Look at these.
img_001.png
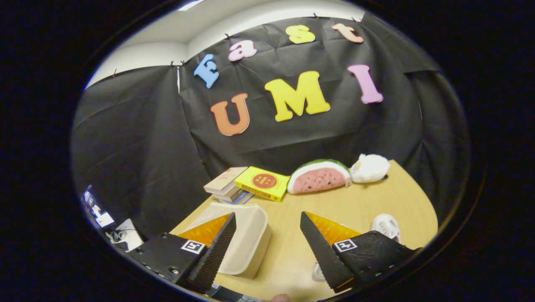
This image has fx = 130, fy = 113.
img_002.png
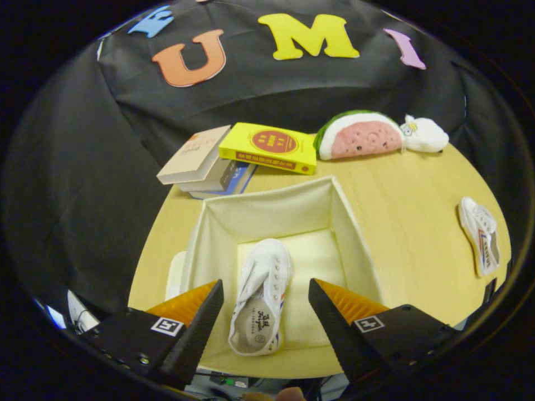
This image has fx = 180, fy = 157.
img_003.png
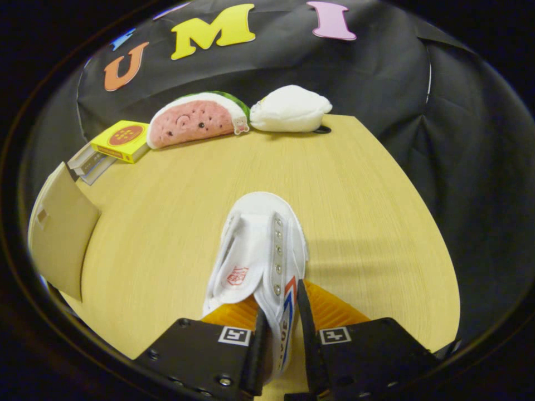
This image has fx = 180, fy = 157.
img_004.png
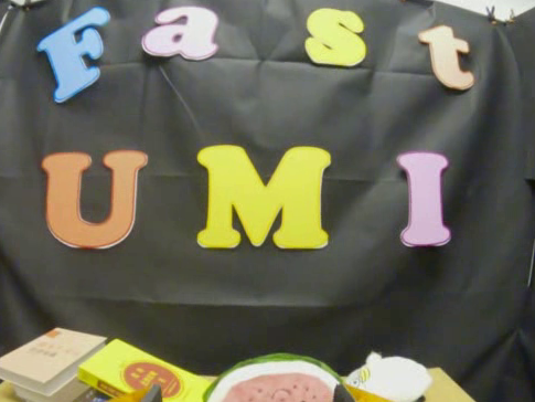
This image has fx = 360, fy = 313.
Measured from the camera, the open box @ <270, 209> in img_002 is 27.6 centimetres away.
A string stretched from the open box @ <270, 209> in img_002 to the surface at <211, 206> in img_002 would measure 8.8 centimetres.
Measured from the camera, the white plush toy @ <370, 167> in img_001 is 47.8 centimetres away.
